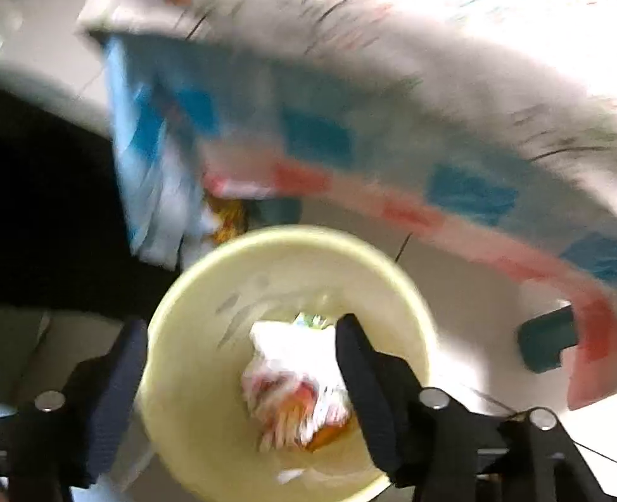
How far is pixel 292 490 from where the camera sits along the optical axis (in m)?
0.301

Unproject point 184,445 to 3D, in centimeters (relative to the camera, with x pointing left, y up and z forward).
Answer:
(9.1, -15.5, 26.8)

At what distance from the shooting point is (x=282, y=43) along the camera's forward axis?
0.542 feet

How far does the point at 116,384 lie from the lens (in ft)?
0.276

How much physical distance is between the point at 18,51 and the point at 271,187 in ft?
4.579

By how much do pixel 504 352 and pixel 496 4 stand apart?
0.460 meters

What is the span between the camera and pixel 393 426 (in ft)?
0.259

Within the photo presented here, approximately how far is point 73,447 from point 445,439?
0.246 ft

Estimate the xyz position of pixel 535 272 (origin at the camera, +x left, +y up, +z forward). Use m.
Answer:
(-0.180, -0.019, 0.268)

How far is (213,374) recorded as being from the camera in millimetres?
386

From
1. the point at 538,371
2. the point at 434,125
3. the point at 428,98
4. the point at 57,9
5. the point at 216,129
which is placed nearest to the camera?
the point at 428,98

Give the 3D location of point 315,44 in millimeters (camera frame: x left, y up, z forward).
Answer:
(-6, 92, 158)

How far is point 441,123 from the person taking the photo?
16.3 centimetres

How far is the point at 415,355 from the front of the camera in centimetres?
27.0

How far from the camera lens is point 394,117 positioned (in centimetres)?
19.0

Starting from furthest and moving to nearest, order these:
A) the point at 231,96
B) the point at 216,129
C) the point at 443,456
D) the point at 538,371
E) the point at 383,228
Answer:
1. the point at 383,228
2. the point at 538,371
3. the point at 216,129
4. the point at 231,96
5. the point at 443,456

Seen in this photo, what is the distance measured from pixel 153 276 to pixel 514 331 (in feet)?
1.518

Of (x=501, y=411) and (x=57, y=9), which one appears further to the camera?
(x=57, y=9)

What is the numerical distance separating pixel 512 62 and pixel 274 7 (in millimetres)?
106

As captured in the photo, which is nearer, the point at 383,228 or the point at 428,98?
the point at 428,98

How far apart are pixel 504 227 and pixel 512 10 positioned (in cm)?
14.1

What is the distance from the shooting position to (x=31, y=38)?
101.4 centimetres

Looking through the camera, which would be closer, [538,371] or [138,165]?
[138,165]
